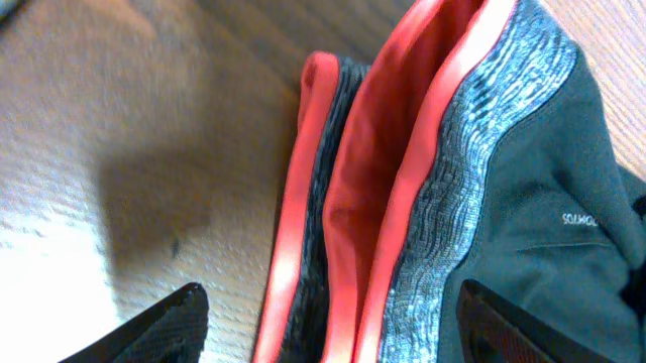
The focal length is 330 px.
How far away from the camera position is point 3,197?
98mm

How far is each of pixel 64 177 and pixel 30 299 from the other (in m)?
0.039

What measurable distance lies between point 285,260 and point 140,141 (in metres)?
0.068

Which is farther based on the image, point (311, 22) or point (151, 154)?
point (311, 22)

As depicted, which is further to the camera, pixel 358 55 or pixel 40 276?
pixel 358 55

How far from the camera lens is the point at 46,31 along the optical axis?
10.0cm

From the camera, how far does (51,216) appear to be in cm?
10.3

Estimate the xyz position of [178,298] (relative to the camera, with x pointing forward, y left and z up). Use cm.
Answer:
(8.0, 3.6, -2.9)

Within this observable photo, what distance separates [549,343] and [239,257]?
0.336ft

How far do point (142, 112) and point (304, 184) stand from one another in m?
0.062

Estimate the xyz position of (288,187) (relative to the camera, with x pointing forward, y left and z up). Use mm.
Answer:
(128, 15, -2)

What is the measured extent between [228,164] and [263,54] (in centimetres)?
4.6

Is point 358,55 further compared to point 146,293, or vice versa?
point 358,55

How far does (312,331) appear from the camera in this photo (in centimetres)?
13.8

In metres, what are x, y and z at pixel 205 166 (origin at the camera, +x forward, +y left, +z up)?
(0.122, 0.045, 0.006)

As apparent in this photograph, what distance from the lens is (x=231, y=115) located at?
12.5 cm

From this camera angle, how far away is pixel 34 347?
10.3 centimetres

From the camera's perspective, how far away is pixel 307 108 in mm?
127

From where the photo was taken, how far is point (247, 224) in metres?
0.130

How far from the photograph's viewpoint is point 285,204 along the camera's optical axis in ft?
0.421

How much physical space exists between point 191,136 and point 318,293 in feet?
0.261
